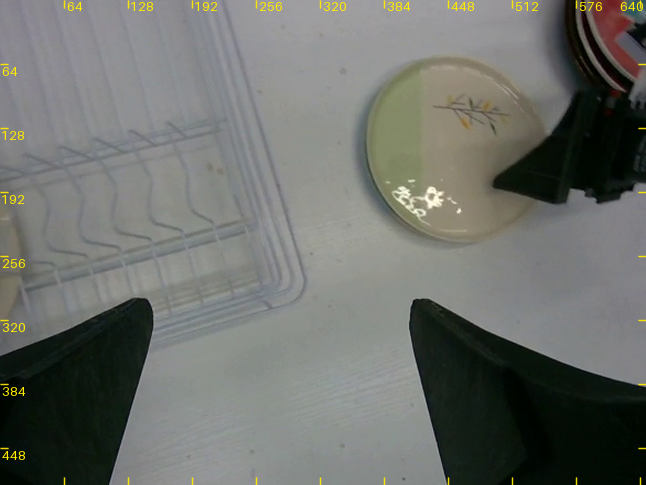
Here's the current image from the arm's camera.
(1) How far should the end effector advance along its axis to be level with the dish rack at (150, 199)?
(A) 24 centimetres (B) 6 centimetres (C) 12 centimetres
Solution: A
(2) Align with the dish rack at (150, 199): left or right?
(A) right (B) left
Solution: B
